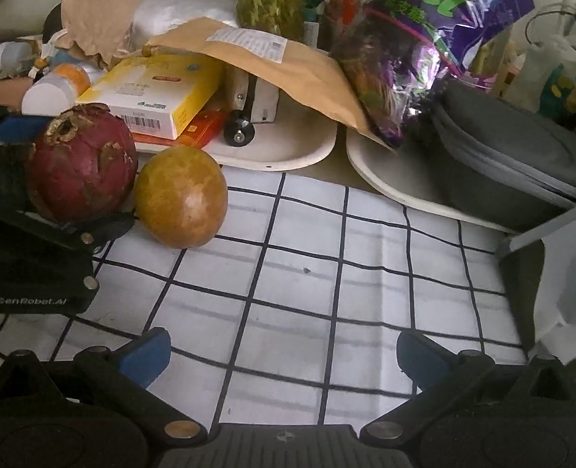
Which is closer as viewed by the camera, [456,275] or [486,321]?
[486,321]

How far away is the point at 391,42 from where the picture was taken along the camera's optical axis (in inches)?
9.48

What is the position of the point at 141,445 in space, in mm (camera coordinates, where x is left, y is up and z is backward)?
(25, -36, -47)

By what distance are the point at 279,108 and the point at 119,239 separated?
0.620 feet

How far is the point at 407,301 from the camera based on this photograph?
194 mm

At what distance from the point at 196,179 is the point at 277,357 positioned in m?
0.10

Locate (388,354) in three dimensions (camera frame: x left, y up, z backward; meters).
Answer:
(-0.053, -0.063, -0.170)

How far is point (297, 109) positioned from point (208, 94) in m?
0.08

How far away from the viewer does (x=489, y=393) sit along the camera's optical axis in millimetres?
71

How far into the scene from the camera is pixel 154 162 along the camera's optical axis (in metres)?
0.18

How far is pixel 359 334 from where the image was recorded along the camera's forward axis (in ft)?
0.58

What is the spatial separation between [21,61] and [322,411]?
0.46 meters

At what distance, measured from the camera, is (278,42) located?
268 mm

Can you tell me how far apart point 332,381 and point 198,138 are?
20.8 cm

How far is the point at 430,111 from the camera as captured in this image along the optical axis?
252mm

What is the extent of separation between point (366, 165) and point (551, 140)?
0.528 feet

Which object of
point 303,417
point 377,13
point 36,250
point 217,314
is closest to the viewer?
point 36,250

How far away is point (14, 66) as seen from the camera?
0.920 ft

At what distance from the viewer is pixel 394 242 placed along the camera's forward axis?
0.738 feet

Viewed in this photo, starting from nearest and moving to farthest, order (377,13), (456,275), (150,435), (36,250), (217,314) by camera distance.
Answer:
(150,435) → (36,250) → (217,314) → (456,275) → (377,13)

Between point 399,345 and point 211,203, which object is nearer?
point 399,345

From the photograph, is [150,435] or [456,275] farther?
[456,275]

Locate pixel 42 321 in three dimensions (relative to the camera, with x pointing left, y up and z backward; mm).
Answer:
(140, -48, -156)
